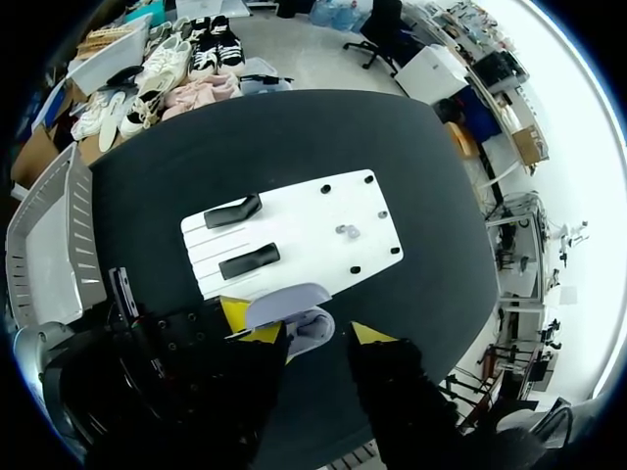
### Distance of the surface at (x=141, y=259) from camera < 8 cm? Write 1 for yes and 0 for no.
0

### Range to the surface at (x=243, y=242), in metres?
It's 0.243 m away.

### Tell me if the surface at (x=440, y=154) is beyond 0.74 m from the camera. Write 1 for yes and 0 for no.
0

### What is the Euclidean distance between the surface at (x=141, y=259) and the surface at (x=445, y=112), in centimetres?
About 249.5 cm, straight-line.

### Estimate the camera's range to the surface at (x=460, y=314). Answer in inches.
The depth is 15.4 in.

